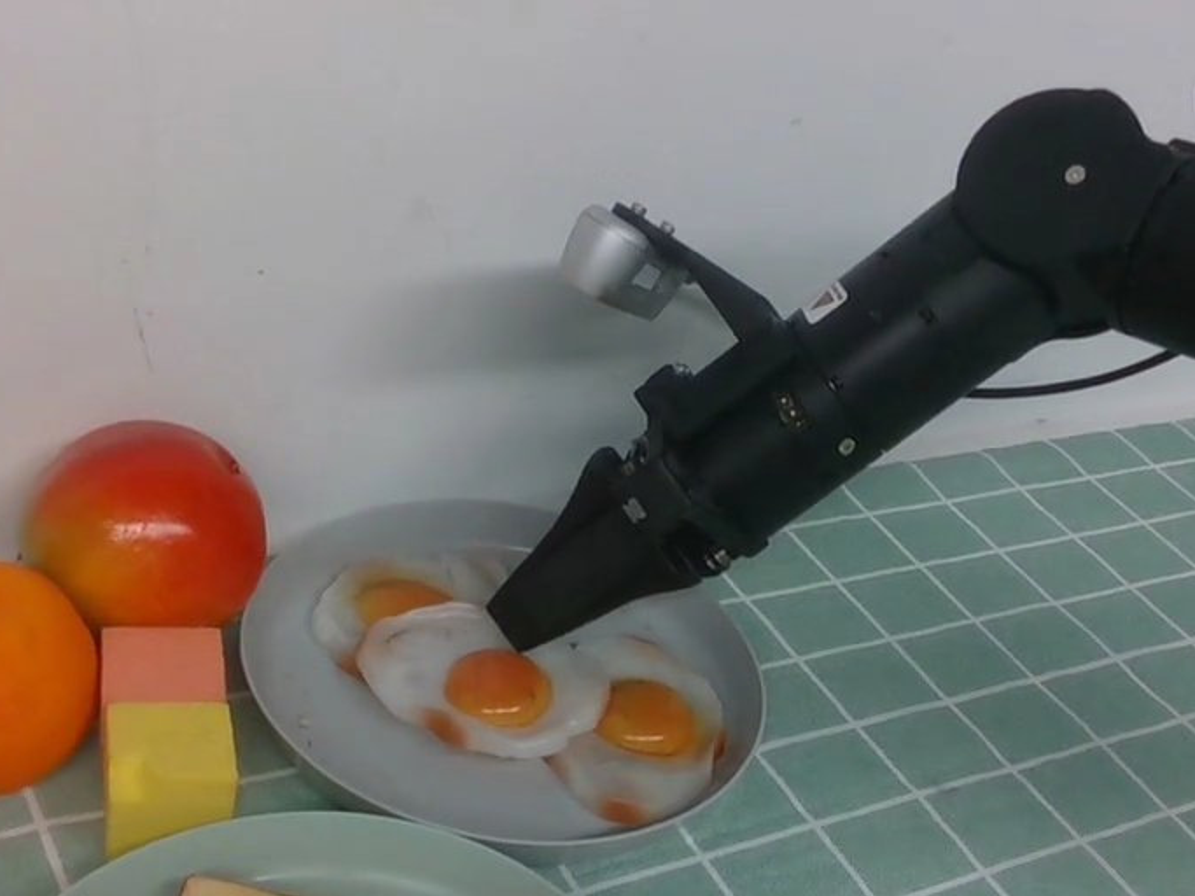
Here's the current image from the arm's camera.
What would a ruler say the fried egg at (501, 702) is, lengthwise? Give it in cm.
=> 8.9 cm
